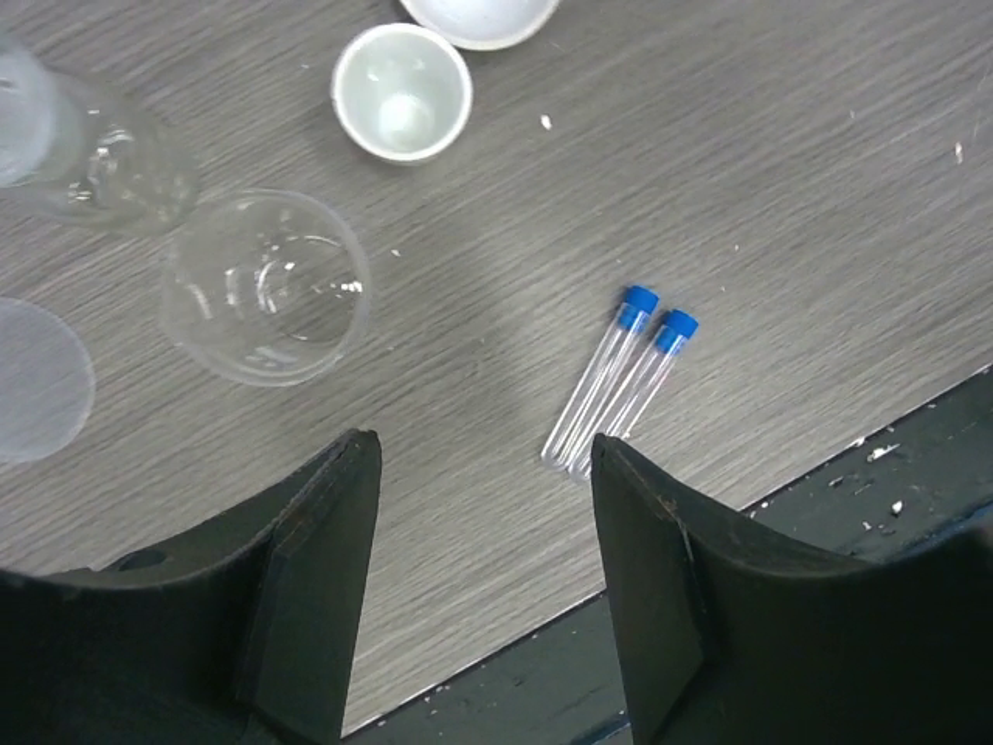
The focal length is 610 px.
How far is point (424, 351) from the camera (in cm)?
25.1
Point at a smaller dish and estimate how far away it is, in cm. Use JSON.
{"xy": [474, 24], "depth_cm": 22.6}
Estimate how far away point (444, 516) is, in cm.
26.0
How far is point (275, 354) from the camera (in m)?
0.240
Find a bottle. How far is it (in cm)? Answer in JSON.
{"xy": [90, 162], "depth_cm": 16.8}
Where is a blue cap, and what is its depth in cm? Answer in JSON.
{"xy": [680, 325], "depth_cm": 25.0}
